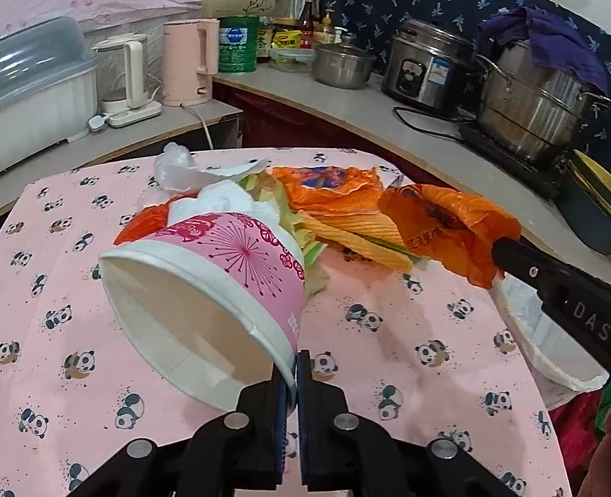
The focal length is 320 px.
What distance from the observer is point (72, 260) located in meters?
0.302

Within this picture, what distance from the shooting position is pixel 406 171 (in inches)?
22.83

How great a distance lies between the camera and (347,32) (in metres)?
1.092

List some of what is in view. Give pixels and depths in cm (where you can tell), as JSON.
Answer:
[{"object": "panda tablecloth", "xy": [50, 385], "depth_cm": 19.5}, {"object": "pink paper cup", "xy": [209, 293]}]

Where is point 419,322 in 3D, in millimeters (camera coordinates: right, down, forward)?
(118, 75, 305)

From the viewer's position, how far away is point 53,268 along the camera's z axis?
0.289m

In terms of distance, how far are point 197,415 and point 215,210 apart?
0.172 m

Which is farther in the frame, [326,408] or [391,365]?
[391,365]

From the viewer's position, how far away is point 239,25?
731 millimetres

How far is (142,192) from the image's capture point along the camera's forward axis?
0.411 meters

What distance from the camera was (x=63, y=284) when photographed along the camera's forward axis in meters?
0.276

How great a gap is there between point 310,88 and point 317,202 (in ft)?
1.905

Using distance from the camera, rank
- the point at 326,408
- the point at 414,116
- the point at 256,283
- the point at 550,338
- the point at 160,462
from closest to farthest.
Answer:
the point at 160,462 < the point at 326,408 < the point at 256,283 < the point at 550,338 < the point at 414,116

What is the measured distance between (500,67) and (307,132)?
49.2cm

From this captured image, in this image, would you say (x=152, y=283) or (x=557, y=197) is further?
(x=557, y=197)

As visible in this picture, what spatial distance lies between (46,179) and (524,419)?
784 millimetres

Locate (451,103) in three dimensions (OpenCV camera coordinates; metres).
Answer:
(0.427, -0.432, 0.785)

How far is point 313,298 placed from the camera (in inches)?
12.30
